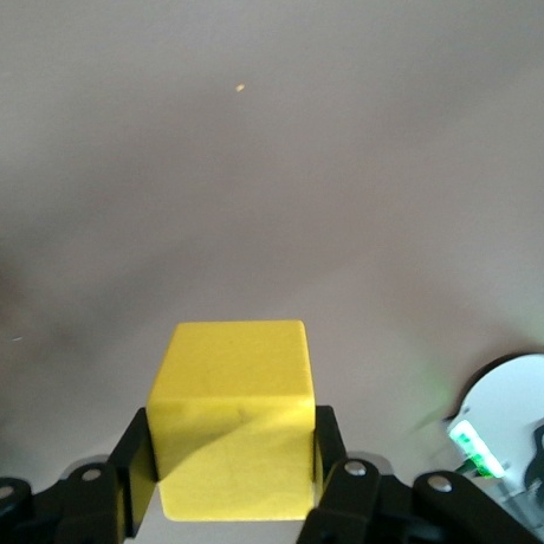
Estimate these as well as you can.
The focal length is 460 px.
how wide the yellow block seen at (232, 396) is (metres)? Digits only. 0.048
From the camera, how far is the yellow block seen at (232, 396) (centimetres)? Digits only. 13.1
